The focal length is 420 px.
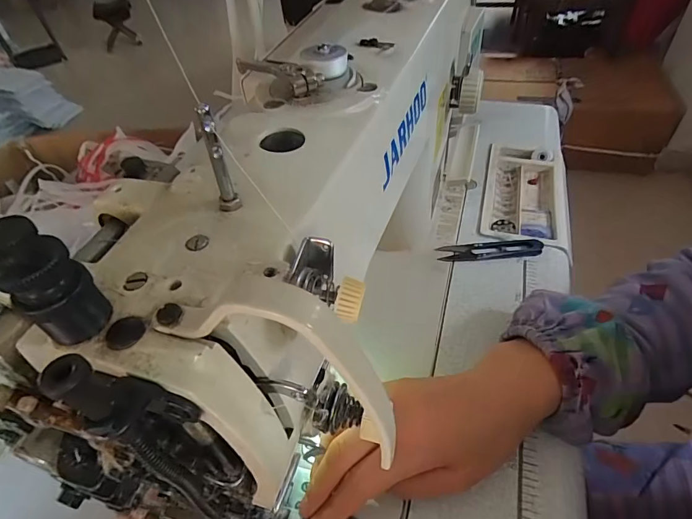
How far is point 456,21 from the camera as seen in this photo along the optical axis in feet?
1.505

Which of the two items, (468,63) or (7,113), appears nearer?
(468,63)

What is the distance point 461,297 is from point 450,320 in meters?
0.030

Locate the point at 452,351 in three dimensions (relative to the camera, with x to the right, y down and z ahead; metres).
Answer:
(0.091, 0.079, 0.358)

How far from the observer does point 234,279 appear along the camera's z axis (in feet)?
0.448

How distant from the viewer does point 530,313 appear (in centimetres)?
32.2

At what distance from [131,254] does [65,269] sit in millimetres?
32

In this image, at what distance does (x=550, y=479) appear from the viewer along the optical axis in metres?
0.287

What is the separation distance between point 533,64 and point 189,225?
2.051m

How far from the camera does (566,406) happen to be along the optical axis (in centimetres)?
28.0

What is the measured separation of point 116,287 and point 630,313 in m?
0.349

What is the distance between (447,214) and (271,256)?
367 mm

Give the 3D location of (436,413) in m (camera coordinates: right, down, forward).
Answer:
(0.057, 0.097, 0.261)

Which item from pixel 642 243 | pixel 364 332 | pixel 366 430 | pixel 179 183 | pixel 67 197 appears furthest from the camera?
pixel 642 243

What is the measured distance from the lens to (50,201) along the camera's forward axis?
716 millimetres

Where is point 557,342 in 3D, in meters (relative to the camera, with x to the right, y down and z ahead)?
(0.149, 0.059, 0.293)

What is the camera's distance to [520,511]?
0.275 metres

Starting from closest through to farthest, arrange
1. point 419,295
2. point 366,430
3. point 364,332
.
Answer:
point 366,430, point 364,332, point 419,295

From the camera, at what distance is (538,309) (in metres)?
0.321

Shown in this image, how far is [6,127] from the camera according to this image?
6.909 ft

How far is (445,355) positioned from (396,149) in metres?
0.195

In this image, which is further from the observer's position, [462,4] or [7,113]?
[7,113]

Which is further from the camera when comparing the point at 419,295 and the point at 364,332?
the point at 419,295
